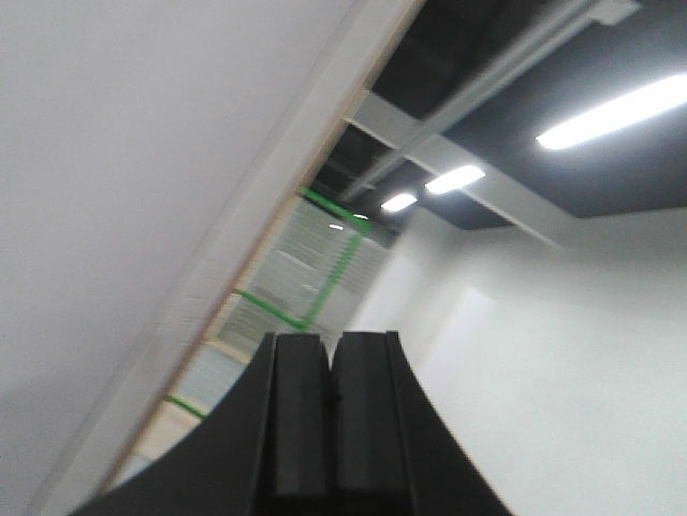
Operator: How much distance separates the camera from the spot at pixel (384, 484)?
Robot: 0.072 m
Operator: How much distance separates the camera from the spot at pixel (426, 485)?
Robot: 0.070 m
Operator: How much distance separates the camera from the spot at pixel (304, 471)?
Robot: 0.076 m
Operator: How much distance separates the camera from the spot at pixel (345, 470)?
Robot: 0.075 m
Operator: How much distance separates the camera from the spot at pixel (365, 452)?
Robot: 0.077 m
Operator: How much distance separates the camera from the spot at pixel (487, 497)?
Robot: 0.069 m
